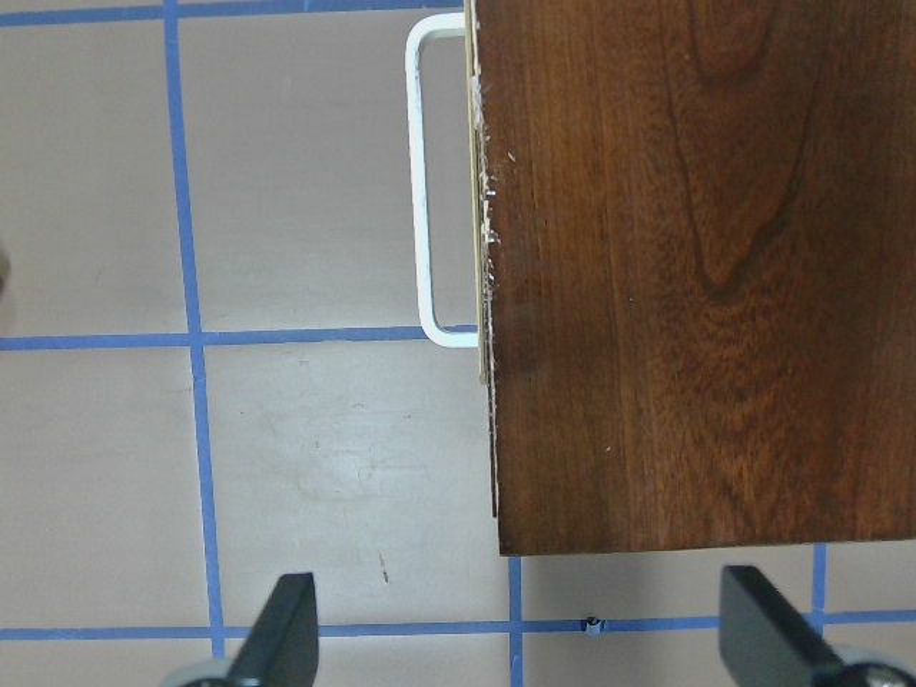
What lateral offset separates the handle near 440,25 from the gripper's fingertips in centimetres? Number only. Count right as positive. -2.5
fingertips to the handle near 440,25, forward component along the tool axis only in centimetres? Number only. 19.3
how far is the handle near 440,25 off the gripper line vertically in the hand cam
Give it in centimetres. Number only. Use signs: + is up. +19.7
